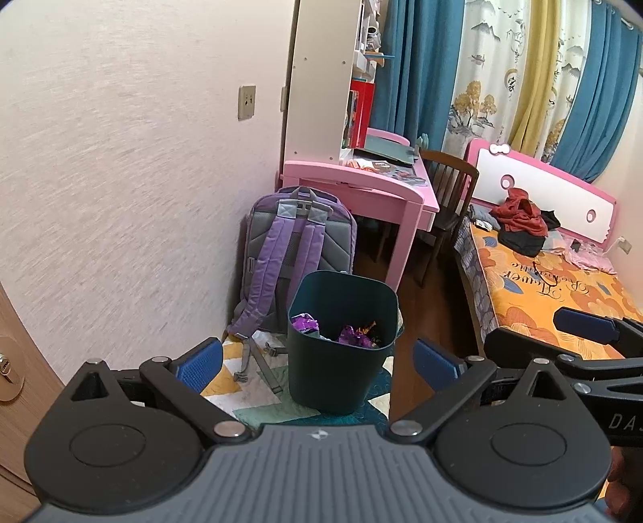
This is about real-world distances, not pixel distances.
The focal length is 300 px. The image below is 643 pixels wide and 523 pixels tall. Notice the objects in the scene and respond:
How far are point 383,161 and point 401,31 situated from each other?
102.0 cm

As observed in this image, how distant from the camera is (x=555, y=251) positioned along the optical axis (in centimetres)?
159.1

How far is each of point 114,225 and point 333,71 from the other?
0.79m

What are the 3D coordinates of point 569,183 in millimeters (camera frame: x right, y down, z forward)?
(1877, -637, 1588)

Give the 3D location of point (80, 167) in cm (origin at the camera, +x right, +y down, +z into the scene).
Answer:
(-30.2, -12.9, 28.0)

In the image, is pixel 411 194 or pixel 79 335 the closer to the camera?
pixel 79 335

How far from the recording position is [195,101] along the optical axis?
1.561 ft

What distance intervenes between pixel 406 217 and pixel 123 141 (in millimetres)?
866

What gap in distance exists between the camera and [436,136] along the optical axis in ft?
5.84

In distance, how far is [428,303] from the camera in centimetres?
168.3

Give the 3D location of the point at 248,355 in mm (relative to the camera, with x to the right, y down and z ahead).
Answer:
(-198, 246, 822)

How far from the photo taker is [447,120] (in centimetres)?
171.2

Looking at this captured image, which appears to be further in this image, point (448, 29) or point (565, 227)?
point (565, 227)

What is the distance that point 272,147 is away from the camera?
913 mm

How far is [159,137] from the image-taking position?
0.42 meters

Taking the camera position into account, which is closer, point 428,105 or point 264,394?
point 264,394

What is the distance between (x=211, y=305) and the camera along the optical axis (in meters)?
0.76

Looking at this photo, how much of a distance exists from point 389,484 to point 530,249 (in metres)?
1.99

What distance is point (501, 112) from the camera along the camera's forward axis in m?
1.58

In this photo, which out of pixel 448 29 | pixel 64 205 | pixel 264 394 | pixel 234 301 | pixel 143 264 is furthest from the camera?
pixel 448 29

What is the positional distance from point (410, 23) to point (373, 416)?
2.10 m

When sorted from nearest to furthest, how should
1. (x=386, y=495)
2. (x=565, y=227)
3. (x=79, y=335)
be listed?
1. (x=386, y=495)
2. (x=79, y=335)
3. (x=565, y=227)

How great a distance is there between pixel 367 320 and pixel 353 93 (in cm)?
80.4
